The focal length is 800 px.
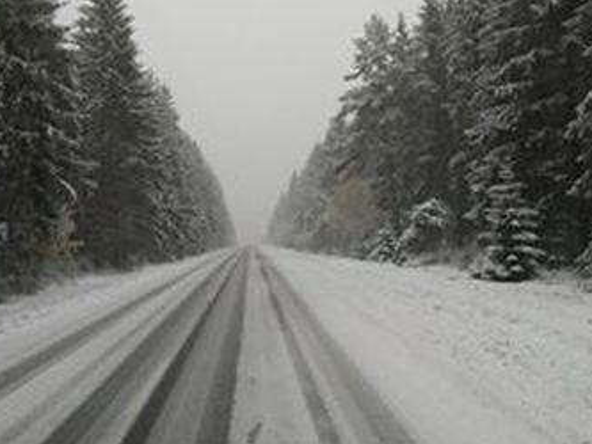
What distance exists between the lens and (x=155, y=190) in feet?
143

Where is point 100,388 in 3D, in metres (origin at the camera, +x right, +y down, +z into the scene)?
(-2.28, 1.93, 9.29)

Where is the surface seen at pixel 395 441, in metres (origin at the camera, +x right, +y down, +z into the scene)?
(0.86, 1.90, 7.10)

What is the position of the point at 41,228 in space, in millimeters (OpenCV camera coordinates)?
(-8025, 196, 24830)

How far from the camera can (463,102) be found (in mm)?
36531

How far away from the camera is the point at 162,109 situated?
194 feet

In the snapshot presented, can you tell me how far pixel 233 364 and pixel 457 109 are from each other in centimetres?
2849

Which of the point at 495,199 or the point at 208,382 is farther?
the point at 495,199

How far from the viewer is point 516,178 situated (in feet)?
89.6

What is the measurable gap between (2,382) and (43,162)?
15.3 metres

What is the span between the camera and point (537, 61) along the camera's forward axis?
26122 mm

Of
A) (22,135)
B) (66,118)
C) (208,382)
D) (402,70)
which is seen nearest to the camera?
(208,382)

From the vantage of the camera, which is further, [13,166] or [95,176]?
[95,176]

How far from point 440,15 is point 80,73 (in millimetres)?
19177

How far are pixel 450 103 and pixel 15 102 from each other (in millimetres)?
22872

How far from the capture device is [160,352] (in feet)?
39.2

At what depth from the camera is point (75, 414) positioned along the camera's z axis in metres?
7.99

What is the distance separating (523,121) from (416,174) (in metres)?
17.9

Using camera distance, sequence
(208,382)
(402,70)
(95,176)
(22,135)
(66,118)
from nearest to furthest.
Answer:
(208,382)
(22,135)
(66,118)
(95,176)
(402,70)

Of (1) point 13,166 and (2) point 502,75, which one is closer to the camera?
(1) point 13,166

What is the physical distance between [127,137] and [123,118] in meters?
0.96

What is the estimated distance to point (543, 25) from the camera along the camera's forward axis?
86.0ft

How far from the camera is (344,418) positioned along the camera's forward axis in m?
7.89
